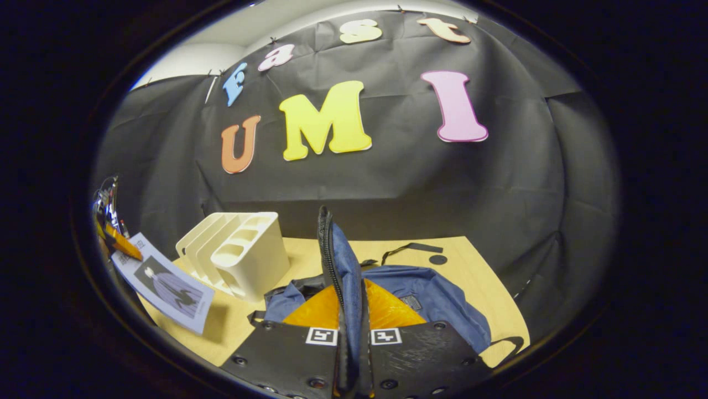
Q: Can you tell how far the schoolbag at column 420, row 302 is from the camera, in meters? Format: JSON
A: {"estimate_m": 0.295}
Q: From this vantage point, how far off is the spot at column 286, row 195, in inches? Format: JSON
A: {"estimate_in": 26.6}
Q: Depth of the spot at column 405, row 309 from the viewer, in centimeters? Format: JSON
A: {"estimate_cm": 9.2}
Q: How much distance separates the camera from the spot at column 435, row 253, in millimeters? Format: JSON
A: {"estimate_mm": 512}
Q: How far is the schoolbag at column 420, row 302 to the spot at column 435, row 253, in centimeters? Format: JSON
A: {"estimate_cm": 25.9}
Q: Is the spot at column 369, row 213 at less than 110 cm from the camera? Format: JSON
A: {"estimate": true}
